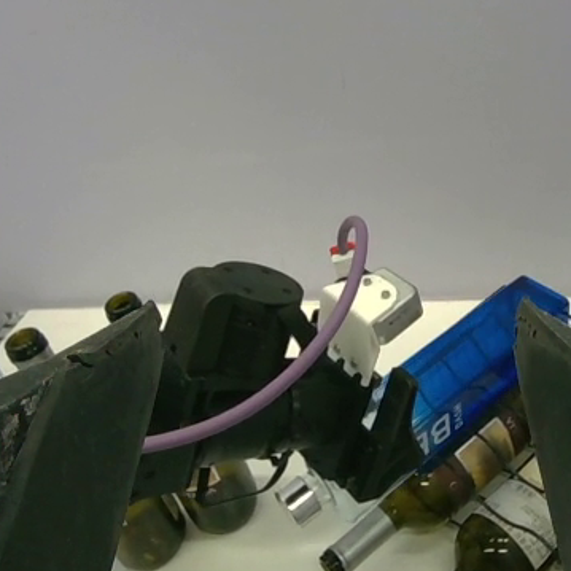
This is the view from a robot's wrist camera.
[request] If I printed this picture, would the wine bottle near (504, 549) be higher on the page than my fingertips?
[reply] no
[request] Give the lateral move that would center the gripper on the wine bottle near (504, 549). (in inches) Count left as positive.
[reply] -4.8
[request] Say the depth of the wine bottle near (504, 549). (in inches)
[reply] 19.8
